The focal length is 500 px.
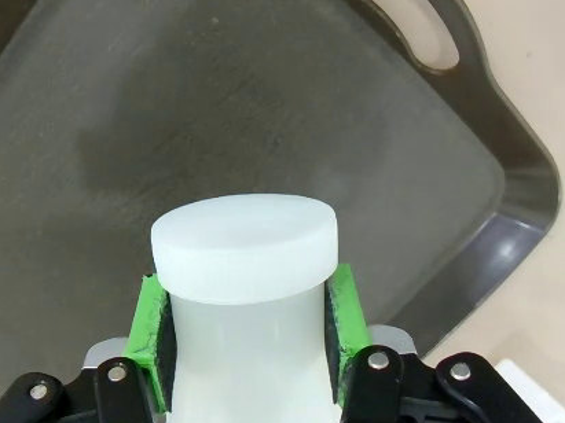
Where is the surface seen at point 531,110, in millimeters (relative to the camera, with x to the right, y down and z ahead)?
(138, -54, 247)

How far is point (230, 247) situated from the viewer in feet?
0.393

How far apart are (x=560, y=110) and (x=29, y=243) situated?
0.990 ft

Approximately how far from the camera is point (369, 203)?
25.2cm

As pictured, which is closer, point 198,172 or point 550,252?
point 198,172

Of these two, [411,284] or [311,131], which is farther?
[411,284]

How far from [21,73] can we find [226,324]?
165 millimetres

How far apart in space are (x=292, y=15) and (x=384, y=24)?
0.043m

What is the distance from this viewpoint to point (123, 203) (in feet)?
0.777

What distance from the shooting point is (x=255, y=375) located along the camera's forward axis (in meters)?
0.129

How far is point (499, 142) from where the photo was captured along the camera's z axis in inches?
9.45

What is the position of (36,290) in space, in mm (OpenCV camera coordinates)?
(-136, 45, 250)

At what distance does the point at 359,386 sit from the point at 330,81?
6.33 inches

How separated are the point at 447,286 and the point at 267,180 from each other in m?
0.118

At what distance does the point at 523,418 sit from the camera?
86 millimetres

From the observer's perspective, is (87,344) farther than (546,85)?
Yes

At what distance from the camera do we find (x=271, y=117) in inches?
9.04

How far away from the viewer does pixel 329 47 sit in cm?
22.0

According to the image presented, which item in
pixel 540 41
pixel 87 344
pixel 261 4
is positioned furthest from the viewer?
pixel 87 344

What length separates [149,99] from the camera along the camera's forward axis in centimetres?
21.9

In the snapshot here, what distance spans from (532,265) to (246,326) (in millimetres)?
232

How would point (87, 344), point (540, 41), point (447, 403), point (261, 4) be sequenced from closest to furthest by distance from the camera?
point (447, 403), point (261, 4), point (540, 41), point (87, 344)

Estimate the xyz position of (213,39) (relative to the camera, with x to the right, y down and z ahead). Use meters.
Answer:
(-0.030, -0.077, 0.213)
